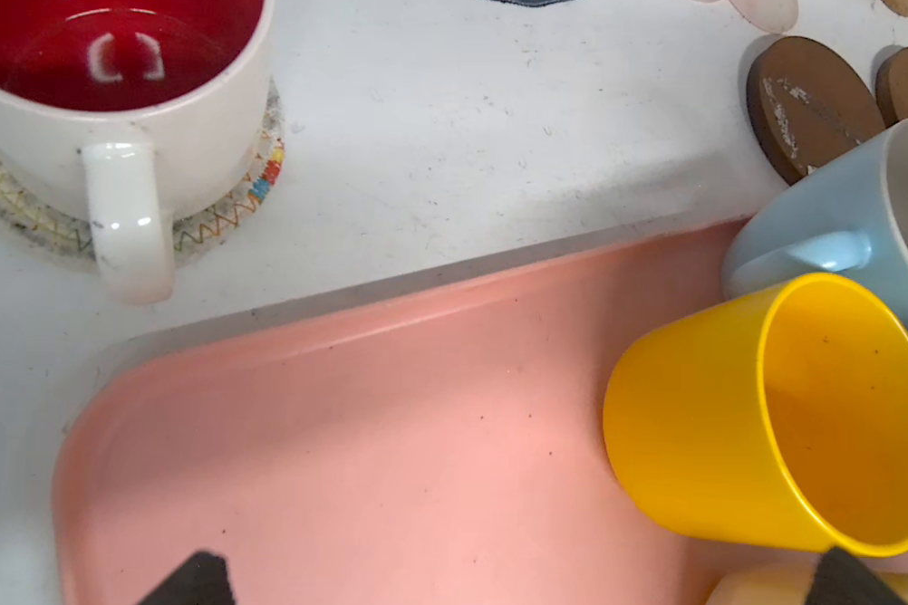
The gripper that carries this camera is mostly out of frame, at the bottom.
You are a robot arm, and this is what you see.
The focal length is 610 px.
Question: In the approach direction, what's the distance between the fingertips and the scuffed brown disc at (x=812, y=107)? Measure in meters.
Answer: approx. 0.309 m

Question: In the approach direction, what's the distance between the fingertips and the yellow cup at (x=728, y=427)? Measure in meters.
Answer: approx. 0.088 m

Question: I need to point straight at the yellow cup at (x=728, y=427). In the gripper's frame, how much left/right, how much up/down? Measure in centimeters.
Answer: right by 6.9 cm; down by 5.6 cm

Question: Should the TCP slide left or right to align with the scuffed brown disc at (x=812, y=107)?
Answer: right

